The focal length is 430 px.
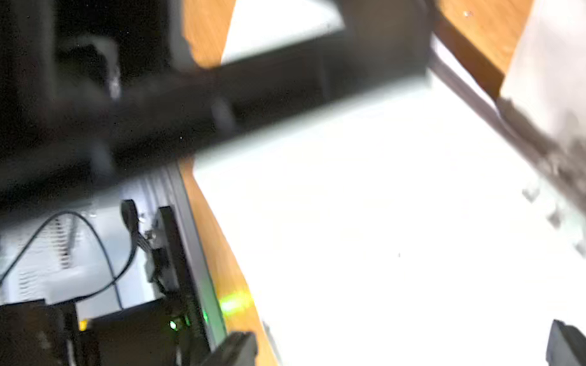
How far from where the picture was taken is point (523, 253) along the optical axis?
0.127 metres

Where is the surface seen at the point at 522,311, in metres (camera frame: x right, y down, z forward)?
(0.073, 0.038, 0.130)

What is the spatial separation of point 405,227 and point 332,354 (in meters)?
0.085

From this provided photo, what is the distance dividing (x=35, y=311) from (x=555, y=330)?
0.336 m

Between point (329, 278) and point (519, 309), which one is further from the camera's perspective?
point (329, 278)

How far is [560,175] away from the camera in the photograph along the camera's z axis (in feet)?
0.368

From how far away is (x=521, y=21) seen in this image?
11.6 centimetres

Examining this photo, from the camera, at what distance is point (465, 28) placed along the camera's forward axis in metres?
0.133

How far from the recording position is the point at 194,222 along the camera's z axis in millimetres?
402

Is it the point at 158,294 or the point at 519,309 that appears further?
the point at 158,294

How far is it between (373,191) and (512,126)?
0.235 ft

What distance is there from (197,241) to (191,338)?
0.067 metres

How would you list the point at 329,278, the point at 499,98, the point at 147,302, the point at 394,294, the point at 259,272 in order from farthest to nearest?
1. the point at 147,302
2. the point at 259,272
3. the point at 329,278
4. the point at 394,294
5. the point at 499,98

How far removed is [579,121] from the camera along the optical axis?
4.12 inches

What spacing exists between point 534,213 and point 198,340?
30.5cm

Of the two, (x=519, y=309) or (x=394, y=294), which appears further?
(x=394, y=294)

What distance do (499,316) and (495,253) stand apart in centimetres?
1.9

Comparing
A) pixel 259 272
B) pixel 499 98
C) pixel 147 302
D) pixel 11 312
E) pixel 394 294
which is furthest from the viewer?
pixel 147 302

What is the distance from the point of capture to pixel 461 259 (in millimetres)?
148

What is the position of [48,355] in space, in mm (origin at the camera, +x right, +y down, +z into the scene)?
(-148, 97, 334)

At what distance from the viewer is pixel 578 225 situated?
0.110 metres

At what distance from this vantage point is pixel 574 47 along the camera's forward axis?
10.3cm

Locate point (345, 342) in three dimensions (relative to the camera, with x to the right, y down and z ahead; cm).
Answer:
(2.7, 6.9, 21.4)
